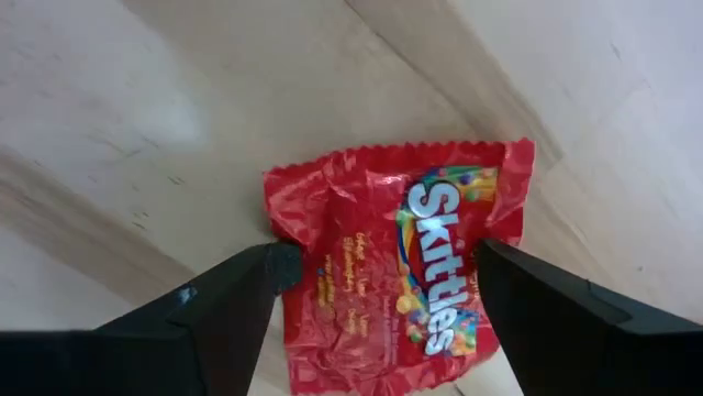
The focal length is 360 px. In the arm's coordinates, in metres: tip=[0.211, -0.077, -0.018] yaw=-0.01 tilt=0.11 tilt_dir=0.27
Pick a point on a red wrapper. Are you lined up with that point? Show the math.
Red wrapper: pixel (387, 210)
Spot straight below the gripper: (385, 256)
Error right in the image ≈ -0.002 m
Error up in the image ≈ 0.019 m
Image right, in the arm's axes = (cos(yaw), sin(yaw)) = (cos(-0.01), sin(-0.01)) = (1.000, -0.010)
Image up, in the arm's axes = (-sin(yaw), cos(yaw)) = (0.010, 1.000)
Move = error right · image right + error up · image up = -0.002 · (1.000, -0.010) + 0.019 · (0.010, 1.000) = (-0.002, 0.019) m
Target = tip + move = (0.211, -0.077) + (-0.002, 0.019) = (0.209, -0.058) m
Length of the move = √((-0.002)² + 0.019²) = 0.019 m
Lined up (within 0.02 m)? 0.019 < 0.02, so yes
